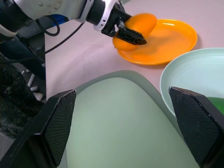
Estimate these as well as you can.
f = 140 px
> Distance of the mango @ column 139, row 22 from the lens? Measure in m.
Looks like 0.283 m.
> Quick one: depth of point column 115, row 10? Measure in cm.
Close to 25.9 cm.
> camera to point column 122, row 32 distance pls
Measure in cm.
Depth: 26.9 cm.
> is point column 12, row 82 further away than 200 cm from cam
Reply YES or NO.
NO.
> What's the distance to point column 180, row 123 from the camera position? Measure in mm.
Maybe 86 mm.
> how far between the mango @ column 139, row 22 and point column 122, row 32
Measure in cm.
Somewhere around 4.7 cm.
